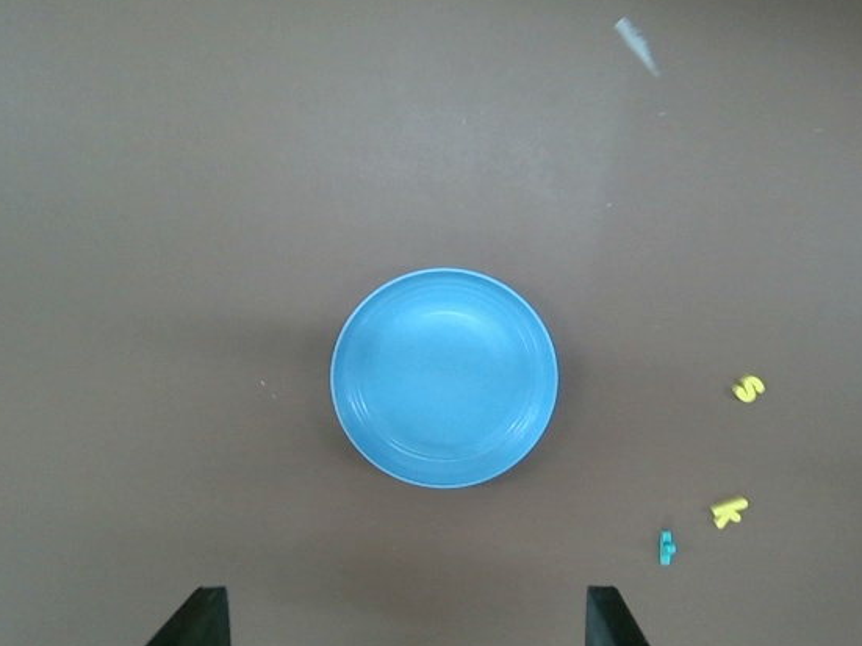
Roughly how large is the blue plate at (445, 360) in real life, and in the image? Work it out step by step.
Physical size ~ 19.7 cm
Edges: (330, 378), (557, 378)
Size in the image = 557 - 330 = 227 px
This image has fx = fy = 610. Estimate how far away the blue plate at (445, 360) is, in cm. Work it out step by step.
Depth = focal length * physical size / size in the image = 610 * 19.7 / 227 = 52.9 cm
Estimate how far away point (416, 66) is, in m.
0.495
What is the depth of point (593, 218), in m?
0.523
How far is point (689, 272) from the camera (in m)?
0.533
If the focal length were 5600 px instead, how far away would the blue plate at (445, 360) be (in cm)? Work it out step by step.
Depth = focal length * physical size / size in the image = 5600 * 19.7 / 227 = 486.0 cm
